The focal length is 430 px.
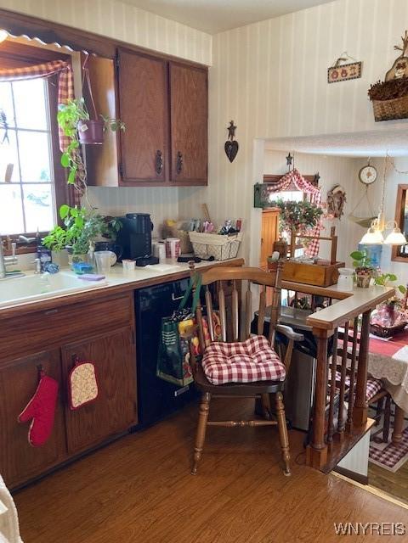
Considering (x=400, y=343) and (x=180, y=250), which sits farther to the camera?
(x=400, y=343)

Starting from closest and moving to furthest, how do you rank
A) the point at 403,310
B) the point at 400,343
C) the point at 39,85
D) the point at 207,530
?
the point at 207,530 < the point at 39,85 < the point at 400,343 < the point at 403,310

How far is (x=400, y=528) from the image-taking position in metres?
1.79

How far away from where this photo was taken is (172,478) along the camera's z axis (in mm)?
2082

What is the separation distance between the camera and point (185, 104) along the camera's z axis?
288 centimetres

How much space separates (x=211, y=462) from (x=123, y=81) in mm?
2159

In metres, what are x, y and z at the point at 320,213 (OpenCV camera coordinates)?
(1.38, -0.69, 5.15)

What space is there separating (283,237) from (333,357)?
3325 millimetres

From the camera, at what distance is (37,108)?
2508mm

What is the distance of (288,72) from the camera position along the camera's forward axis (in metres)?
2.64

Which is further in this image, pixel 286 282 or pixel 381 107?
pixel 286 282

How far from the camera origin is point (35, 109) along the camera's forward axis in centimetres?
250

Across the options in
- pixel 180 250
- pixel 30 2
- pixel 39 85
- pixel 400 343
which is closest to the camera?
pixel 30 2

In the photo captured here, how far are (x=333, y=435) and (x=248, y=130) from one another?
1950 millimetres

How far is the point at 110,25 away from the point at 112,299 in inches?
60.4

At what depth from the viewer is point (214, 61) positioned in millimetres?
2969

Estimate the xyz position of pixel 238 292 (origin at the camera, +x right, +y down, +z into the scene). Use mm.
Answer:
(237, 143, 2977)

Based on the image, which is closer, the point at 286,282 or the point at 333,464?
the point at 333,464

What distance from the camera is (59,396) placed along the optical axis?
2.04m

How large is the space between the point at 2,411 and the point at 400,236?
4679mm

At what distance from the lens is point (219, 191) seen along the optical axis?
3090mm

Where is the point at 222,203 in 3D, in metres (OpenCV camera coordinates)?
(0.13, -0.49, 3.09)

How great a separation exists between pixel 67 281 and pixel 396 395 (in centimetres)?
275
